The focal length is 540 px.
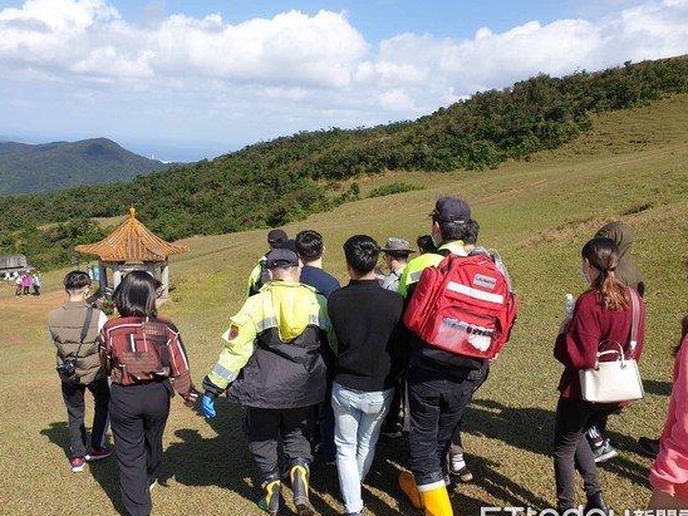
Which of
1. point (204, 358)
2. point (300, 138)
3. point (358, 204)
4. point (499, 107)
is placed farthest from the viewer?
point (300, 138)

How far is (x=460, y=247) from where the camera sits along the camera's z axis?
3.90 m

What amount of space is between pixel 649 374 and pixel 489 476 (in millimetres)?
3652

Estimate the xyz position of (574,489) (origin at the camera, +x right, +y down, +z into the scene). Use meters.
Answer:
(1.65, 1.66, 3.88)

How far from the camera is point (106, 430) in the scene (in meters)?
4.96

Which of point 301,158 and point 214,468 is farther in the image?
point 301,158

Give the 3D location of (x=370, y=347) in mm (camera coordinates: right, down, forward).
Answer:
(178, 592, 3571)

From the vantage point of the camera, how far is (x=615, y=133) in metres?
34.5

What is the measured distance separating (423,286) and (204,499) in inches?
98.0

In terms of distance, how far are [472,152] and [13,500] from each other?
38.4 metres

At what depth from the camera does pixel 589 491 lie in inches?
150

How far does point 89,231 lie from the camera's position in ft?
169

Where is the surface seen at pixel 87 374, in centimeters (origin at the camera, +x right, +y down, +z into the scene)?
(-218, 99, 451)

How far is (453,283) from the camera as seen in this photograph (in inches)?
131

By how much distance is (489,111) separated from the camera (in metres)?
44.3

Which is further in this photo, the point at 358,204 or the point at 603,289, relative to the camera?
the point at 358,204

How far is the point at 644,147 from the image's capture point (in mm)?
31191

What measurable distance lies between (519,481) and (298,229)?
2629 cm

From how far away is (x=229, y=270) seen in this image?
2106 centimetres

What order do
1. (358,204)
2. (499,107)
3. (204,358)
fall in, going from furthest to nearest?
(499,107), (358,204), (204,358)

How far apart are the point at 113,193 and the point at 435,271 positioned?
72312 millimetres

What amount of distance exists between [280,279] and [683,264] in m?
10.1
